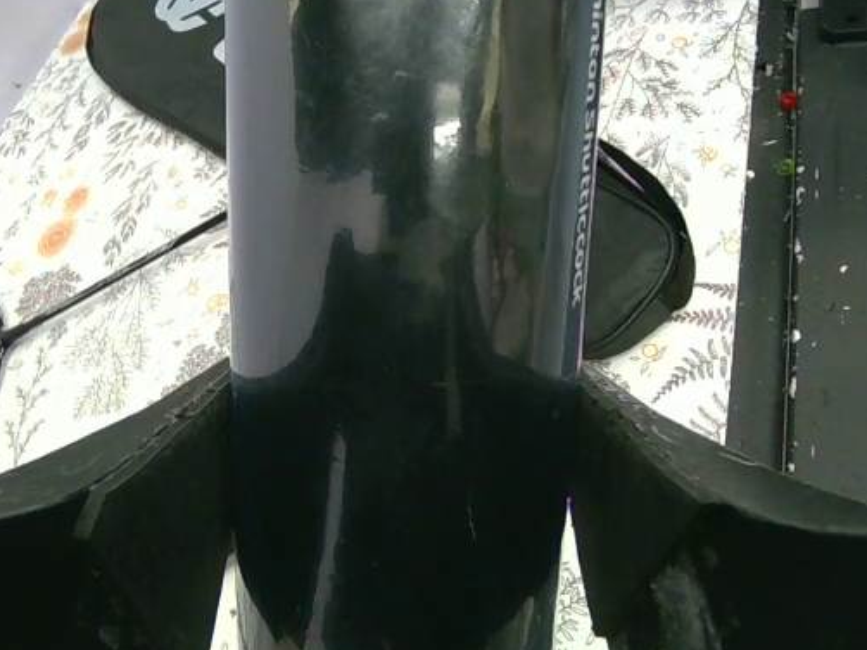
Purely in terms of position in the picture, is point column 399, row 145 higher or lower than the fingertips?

higher

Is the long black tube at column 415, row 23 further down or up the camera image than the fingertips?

up

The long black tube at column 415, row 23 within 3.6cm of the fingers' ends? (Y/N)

N

